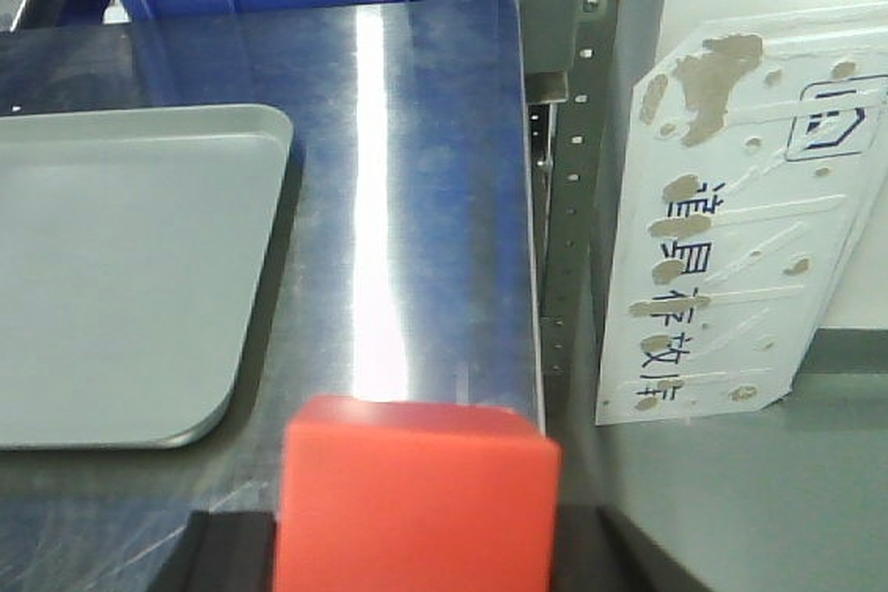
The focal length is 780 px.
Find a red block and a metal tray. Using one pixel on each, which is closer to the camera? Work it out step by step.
Red block: at (417, 517), depth ≈ 9.4 cm
Metal tray: at (80, 250), depth ≈ 41.9 cm
Compare the depths: 9.4 < 41.9
Closer: red block
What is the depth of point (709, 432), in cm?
118.3
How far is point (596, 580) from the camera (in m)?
0.096
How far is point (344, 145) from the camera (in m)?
0.465
